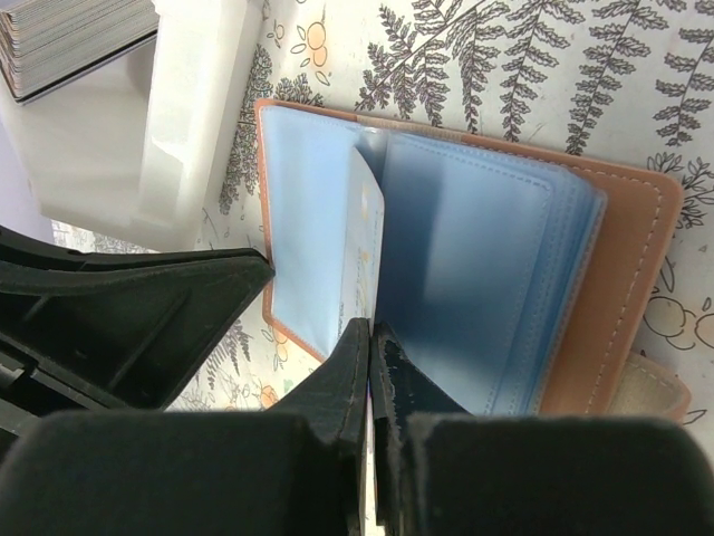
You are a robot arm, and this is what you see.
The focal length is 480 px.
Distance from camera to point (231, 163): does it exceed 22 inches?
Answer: No
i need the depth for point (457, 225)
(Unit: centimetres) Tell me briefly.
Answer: Along the camera's viewing axis, point (457, 225) is 13.9 centimetres out.
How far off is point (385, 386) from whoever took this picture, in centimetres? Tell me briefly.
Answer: Point (385, 386) sits 9.1 centimetres from the camera.
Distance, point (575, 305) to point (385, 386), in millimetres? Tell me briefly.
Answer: The direct distance between point (575, 305) and point (385, 386) works out to 59 millimetres.
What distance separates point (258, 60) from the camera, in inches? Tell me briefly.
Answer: From the lens, point (258, 60) is about 8.4 inches away.
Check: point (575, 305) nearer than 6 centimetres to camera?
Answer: No
